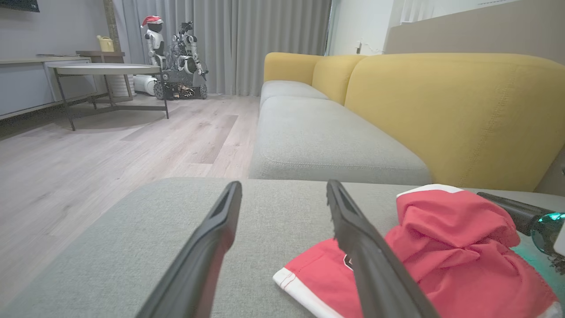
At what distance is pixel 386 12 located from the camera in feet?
5.392

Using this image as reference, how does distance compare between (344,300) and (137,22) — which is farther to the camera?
(137,22)

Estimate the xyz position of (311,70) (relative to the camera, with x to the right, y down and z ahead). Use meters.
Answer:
(0.355, -1.212, 2.659)

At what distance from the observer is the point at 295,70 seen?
8.858 feet

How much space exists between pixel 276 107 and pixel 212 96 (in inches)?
96.51

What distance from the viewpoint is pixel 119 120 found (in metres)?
1.899

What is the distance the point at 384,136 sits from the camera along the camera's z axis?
86.0 cm

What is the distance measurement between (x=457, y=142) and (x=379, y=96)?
55.0 centimetres

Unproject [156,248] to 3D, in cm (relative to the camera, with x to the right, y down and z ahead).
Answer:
(-15.7, 10.0, 26.4)

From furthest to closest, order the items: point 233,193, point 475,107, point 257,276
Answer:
point 475,107, point 257,276, point 233,193

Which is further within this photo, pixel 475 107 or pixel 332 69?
pixel 332 69

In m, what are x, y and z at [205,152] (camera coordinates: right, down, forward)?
(-0.513, -0.107, 1.430)

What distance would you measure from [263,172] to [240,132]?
4.320ft

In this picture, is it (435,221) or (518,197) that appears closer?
(435,221)

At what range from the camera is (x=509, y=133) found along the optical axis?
0.547 meters

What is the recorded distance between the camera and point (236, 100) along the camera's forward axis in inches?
124.35

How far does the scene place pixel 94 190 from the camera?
961 mm

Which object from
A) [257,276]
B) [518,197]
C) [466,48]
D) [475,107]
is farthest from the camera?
[466,48]

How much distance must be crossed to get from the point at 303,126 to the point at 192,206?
22.54 inches

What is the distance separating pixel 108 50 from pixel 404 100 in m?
3.017

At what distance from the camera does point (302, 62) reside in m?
2.646

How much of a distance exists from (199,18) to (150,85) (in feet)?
4.123

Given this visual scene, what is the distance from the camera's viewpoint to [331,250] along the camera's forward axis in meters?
0.260
